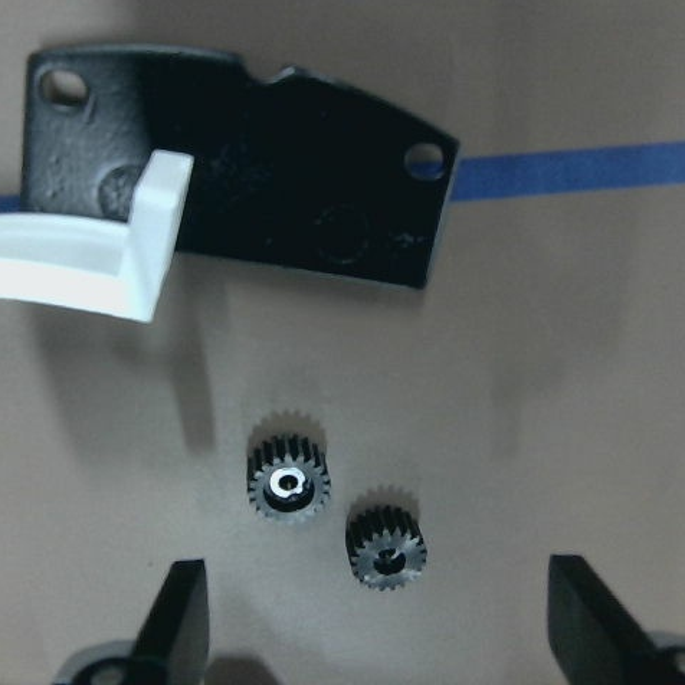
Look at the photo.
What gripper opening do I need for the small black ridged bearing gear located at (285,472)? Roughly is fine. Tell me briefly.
roughly 23 mm
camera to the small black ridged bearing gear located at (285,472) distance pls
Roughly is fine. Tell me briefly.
About 187 mm from the camera.
